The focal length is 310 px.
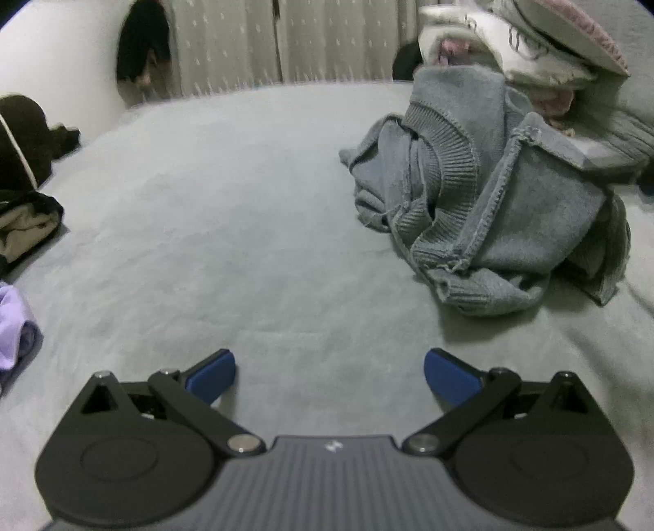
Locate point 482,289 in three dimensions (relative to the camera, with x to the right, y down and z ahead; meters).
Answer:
(0.081, 0.005, 0.153)

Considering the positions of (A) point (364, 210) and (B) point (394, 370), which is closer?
(B) point (394, 370)

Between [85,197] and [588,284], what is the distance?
2.064ft

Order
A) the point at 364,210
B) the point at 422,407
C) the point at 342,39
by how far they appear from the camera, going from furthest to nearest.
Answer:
the point at 342,39 > the point at 364,210 > the point at 422,407

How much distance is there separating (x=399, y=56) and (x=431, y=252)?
199.4cm

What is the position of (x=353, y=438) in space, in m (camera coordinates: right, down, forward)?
(0.004, 0.035, 0.061)

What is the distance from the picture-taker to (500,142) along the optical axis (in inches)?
6.32

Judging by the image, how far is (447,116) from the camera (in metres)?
0.177

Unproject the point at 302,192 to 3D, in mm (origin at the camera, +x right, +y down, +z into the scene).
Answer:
(-31, -86, 284)

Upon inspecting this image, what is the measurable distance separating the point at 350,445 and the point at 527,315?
155mm

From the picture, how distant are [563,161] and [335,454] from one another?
0.663 ft

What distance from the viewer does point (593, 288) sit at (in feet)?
0.553

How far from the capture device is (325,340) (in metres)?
0.157

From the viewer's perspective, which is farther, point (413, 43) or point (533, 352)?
point (413, 43)

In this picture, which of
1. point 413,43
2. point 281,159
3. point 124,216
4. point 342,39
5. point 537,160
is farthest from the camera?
point 342,39

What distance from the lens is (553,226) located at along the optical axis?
5.91 inches

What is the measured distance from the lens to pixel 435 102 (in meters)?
0.185

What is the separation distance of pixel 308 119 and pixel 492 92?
0.453 meters

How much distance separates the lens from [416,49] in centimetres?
143.4

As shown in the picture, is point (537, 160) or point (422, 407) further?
point (537, 160)

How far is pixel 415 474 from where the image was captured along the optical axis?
49mm

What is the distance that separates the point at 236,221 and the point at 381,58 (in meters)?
2.417

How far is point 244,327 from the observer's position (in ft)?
0.536
